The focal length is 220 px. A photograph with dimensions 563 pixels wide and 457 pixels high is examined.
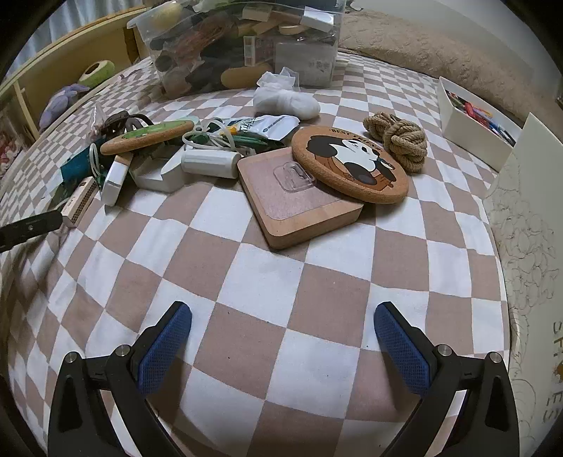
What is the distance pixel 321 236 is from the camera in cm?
12.8

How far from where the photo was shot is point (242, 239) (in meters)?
0.128

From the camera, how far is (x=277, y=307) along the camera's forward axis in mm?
106

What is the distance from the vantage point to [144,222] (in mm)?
138

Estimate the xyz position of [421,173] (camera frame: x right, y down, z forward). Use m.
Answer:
(0.127, -0.064, 0.164)

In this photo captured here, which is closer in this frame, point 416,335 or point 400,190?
point 416,335

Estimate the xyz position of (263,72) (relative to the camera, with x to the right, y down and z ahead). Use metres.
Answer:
(-0.033, -0.280, 0.278)

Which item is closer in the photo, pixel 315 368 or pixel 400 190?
pixel 315 368

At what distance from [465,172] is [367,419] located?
0.839 feet

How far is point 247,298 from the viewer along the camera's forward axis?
10.8 centimetres

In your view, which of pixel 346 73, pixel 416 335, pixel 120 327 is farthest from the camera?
pixel 346 73

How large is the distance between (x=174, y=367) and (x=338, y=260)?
0.107 metres

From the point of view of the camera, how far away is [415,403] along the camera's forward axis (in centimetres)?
7.1

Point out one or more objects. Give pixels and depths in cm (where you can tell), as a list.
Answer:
- furry beige blanket [439,49]
- white cloth wad [285,100]: 18.9 cm
- printed white box [528,229]
- square wooden board [295,200]: 12.6 cm
- checked bedspread [267,281]: 11.3 cm

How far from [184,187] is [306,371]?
15.1 cm

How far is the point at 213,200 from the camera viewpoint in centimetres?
14.5

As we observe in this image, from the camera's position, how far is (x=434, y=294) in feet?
0.341

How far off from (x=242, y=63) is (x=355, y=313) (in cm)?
38.0
